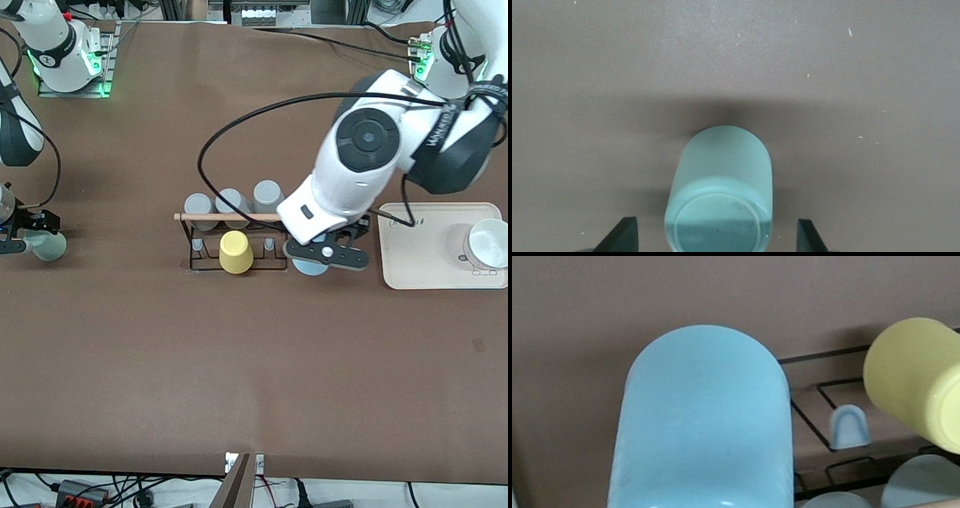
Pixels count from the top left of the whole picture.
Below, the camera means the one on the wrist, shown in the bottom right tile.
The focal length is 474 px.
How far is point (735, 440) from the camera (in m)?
0.143
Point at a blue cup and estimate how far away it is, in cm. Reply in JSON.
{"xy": [700, 471], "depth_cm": 13.2}
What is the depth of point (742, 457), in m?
0.139
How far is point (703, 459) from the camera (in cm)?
13.6
